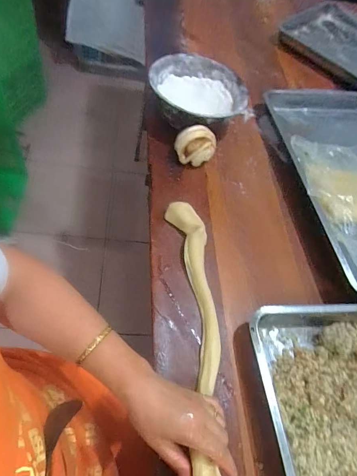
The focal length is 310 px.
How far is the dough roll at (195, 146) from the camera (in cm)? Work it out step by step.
Edges: (173, 146), (216, 146)
Physical size ≈ 9.3 cm
Size in pixels = 216 − 173 = 43 px
Distance from the camera = focal length × physical size ÷ size in pixels = 310 × 9.3 ÷ 43 = 67.0 cm
